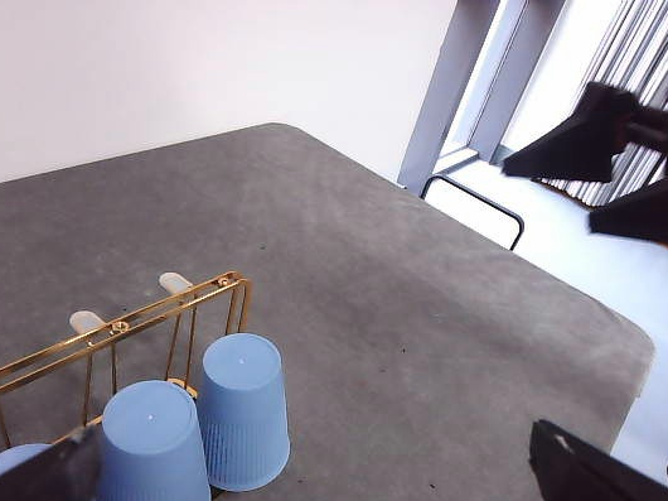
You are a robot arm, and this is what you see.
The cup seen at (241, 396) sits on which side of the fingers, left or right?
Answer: Left, I think.
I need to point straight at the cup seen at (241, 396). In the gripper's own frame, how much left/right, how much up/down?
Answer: Shift 54 mm left and 131 mm down.
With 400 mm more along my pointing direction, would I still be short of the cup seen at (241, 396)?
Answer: Nope
